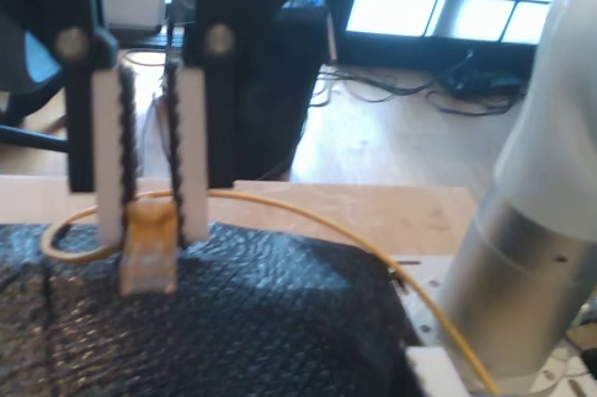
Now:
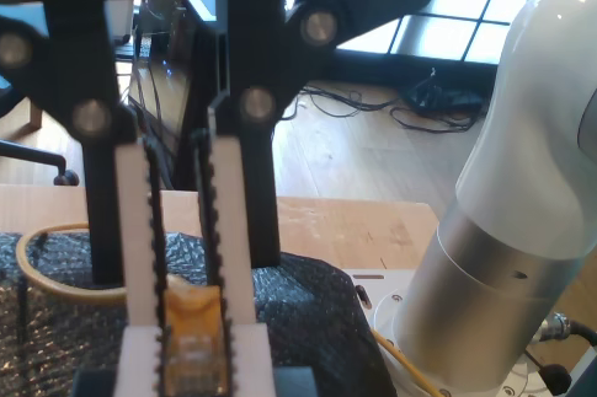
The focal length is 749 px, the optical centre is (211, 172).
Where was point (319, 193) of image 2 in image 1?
[355, 179]
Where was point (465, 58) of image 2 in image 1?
[503, 39]
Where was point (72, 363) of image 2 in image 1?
[113, 350]
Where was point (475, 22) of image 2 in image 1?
[513, 2]
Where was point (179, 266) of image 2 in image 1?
[216, 254]
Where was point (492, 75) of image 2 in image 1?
[531, 55]
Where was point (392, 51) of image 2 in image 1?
[427, 33]
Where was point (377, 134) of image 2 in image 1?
[413, 119]
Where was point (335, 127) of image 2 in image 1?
[370, 112]
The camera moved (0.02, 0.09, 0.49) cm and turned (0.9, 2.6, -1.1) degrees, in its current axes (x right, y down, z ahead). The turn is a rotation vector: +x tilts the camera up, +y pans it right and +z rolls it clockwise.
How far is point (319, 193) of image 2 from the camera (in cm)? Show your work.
Match in image 1: (355, 179)
Lens distortion: small
With the camera's turn undone = (355, 179) rotated by (-0.9, -2.6, 1.1) degrees = (320, 193)
Shift in x = 320 - 319 = 1 px, too small to triangulate
Depth ≈ 207.4 cm
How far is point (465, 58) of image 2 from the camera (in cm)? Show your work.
Match in image 1: (503, 39)
Lens distortion: small
With the camera's turn undone = (503, 39) rotated by (-0.9, -2.6, 1.1) degrees = (466, 58)
Shift in x = 466 - 465 = 1 px, too small to triangulate
Depth ≈ 278.4 cm
